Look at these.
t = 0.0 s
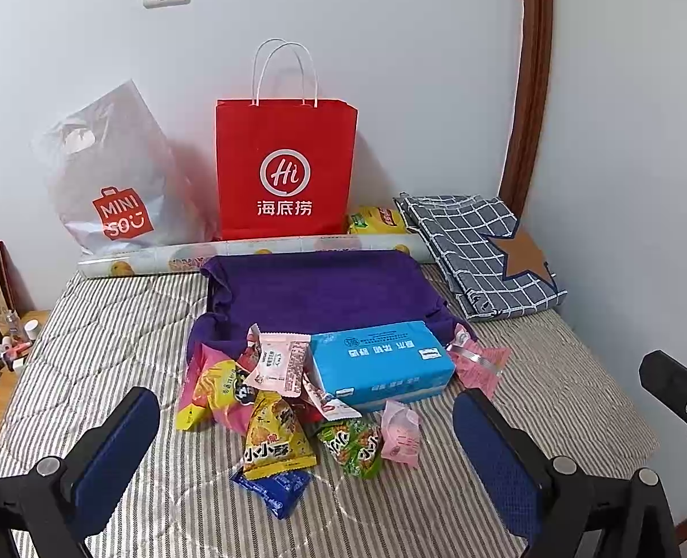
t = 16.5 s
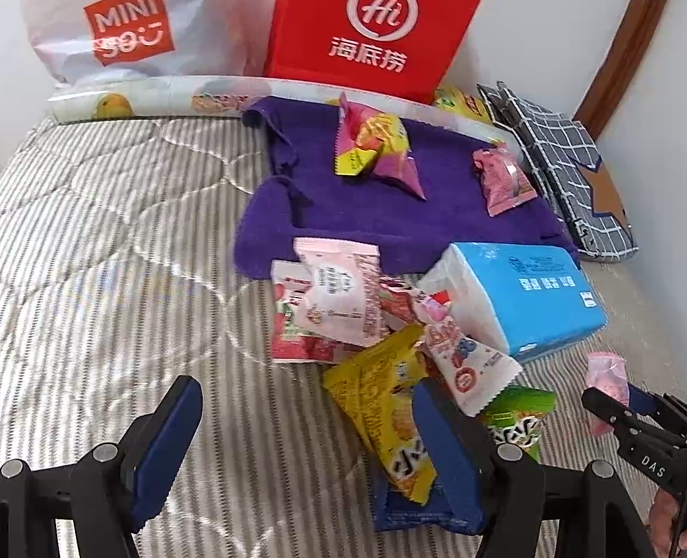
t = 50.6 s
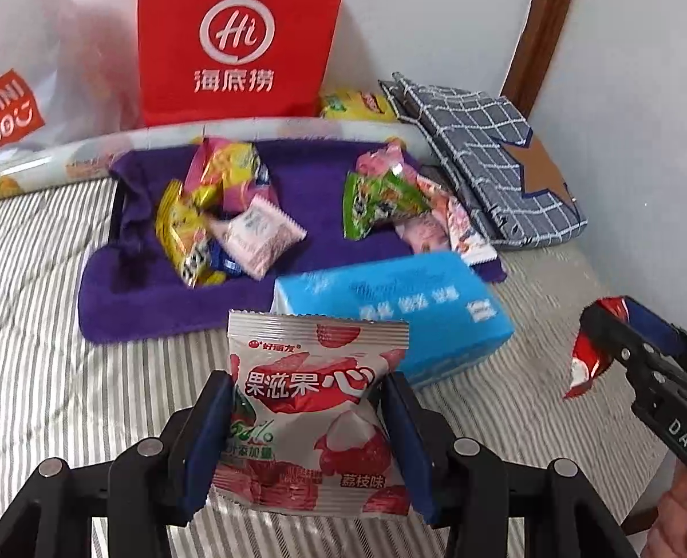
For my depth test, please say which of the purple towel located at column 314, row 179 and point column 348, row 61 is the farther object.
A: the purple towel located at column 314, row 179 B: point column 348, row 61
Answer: B
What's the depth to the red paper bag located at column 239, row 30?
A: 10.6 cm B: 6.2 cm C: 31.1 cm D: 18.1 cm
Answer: C
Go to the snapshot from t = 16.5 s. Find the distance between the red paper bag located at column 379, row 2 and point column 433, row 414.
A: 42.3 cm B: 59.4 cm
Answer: A
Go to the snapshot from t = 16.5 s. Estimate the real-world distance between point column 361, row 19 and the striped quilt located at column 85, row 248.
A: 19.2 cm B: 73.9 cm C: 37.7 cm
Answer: C
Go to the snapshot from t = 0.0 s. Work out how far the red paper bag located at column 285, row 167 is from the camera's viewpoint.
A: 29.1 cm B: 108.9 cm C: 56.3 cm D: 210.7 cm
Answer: C
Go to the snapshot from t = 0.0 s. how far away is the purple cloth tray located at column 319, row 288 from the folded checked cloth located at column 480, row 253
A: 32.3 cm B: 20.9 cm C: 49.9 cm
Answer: A
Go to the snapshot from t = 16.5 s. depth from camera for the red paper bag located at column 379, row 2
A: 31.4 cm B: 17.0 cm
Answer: A
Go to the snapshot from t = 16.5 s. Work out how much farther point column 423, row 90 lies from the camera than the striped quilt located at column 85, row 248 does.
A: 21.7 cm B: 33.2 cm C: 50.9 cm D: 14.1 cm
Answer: A
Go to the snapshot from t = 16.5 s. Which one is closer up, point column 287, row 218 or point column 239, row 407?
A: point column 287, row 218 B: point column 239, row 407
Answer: B
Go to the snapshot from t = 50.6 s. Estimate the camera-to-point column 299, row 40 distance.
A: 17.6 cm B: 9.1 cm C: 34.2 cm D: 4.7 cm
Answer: C
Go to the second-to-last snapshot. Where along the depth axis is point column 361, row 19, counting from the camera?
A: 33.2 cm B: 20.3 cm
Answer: A
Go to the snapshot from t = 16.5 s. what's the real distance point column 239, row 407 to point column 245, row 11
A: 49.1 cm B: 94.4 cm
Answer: A
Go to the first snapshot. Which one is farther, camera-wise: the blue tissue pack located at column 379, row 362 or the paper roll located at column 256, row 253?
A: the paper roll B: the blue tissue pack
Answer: A
